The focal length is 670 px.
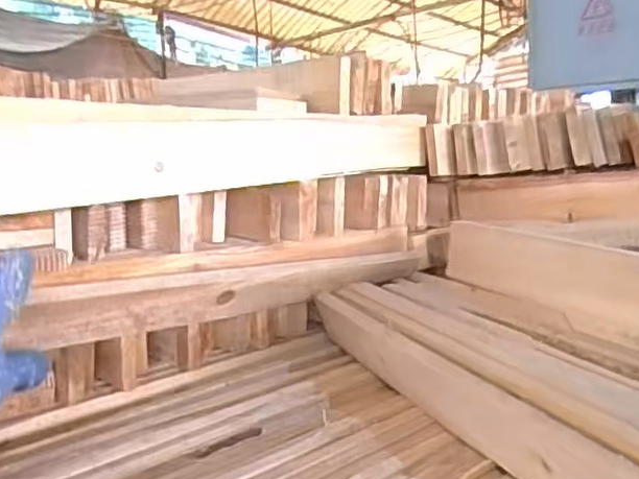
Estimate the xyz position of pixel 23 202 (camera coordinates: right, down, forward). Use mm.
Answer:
(-209, -26, 491)

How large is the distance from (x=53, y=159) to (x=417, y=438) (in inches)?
12.92

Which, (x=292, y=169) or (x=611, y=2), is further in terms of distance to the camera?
(x=611, y=2)

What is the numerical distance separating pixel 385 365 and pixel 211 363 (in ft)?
0.603

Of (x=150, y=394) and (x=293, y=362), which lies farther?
(x=293, y=362)

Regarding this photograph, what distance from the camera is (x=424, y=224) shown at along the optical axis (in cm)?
86.4

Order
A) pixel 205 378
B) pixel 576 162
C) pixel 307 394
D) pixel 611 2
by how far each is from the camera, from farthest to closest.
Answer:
pixel 611 2
pixel 576 162
pixel 205 378
pixel 307 394

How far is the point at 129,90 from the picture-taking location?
1467 millimetres

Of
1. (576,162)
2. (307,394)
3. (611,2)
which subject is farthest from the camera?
(611,2)

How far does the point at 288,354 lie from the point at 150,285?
187 millimetres

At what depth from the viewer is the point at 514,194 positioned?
779 millimetres

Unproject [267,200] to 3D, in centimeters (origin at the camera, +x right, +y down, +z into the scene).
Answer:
(-5.0, -3.8, 66.2)

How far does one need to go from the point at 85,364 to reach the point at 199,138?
20.5 centimetres

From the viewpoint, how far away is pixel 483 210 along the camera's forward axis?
82.6 cm

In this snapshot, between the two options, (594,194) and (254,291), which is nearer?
(254,291)

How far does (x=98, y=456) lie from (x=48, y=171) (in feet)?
0.675

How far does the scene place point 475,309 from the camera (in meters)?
0.581

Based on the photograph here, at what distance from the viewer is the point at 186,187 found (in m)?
0.583

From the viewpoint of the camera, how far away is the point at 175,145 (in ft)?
1.849

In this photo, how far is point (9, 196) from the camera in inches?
18.97

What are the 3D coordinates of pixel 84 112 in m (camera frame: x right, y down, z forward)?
(-0.180, -0.098, 0.530)

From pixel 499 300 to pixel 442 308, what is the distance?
0.059 meters

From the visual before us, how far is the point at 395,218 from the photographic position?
2.620ft
